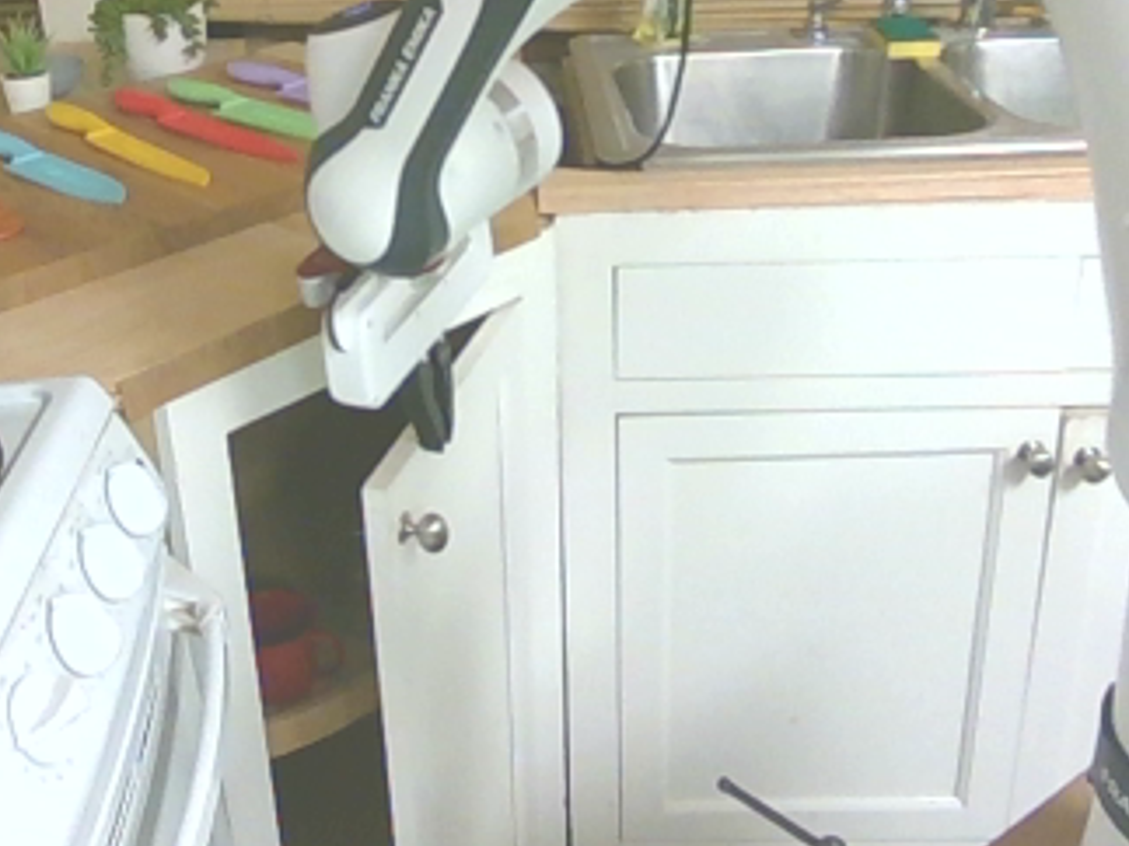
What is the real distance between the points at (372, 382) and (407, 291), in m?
0.074
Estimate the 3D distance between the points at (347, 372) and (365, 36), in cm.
22.8
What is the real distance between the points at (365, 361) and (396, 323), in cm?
4.5
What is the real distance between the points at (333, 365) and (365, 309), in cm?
4.5
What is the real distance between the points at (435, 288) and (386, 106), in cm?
26.7
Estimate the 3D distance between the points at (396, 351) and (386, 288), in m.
0.050
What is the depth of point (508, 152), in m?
0.853
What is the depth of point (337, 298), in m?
0.934
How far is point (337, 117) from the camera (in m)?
0.914
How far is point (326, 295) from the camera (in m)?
0.926
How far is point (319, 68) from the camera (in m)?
0.906
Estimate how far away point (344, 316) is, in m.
0.932
